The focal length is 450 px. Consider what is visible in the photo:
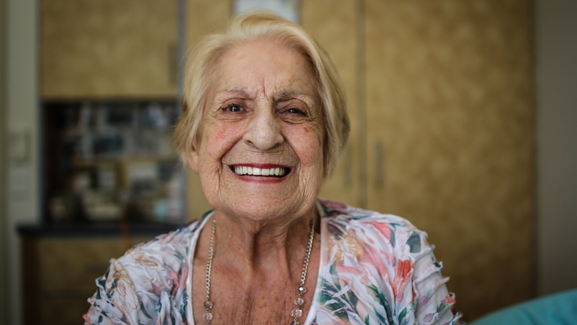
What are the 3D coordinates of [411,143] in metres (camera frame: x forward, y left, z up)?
(2.70, -0.74, 0.12)

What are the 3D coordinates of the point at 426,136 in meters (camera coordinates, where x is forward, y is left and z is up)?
(2.70, -0.83, 0.16)

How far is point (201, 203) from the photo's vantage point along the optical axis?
2725 mm

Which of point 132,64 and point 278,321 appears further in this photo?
point 132,64

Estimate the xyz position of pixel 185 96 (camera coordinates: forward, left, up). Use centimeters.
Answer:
(113, 26, 17)

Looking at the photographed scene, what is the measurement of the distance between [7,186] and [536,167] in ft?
11.1

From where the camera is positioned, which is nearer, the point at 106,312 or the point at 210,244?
the point at 106,312

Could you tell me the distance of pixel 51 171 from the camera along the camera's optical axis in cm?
305

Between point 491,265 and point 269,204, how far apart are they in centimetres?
225

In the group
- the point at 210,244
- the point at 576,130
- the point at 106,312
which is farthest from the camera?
the point at 576,130

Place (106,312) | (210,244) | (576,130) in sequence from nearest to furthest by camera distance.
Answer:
(106,312), (210,244), (576,130)

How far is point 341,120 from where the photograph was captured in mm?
1142

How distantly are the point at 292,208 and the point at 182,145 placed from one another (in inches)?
13.7

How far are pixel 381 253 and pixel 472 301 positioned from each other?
199 cm

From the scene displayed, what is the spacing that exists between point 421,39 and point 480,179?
3.00 feet

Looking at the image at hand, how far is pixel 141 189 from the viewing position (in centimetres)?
319

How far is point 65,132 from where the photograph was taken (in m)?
3.17

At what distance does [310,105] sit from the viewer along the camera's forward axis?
1.04 metres

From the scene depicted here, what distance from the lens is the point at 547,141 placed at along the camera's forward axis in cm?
272

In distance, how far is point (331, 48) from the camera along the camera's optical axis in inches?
106

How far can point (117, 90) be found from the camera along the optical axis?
2844 mm

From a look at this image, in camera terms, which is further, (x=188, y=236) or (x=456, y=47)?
(x=456, y=47)

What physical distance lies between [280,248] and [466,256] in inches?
79.6
